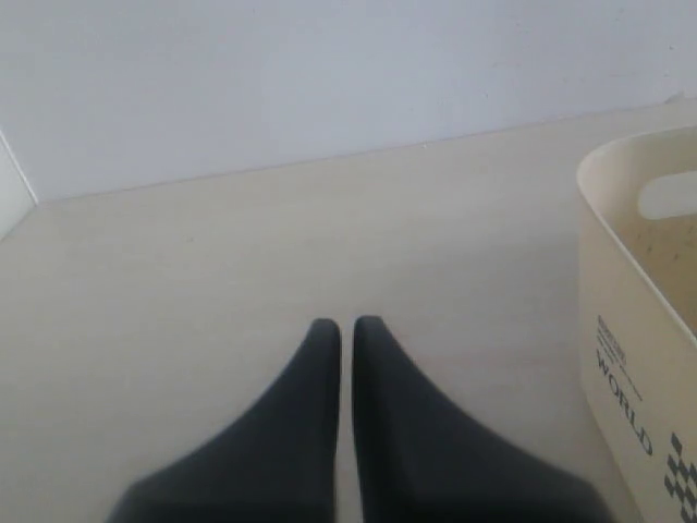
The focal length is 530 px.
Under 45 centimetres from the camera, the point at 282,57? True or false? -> False.
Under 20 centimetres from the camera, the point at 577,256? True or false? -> False.
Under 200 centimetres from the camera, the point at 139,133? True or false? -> True.
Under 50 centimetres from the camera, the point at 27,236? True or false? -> False.
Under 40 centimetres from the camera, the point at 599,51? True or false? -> False.
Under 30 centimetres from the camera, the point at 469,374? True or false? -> False.
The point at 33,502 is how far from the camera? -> 33.6 centimetres.
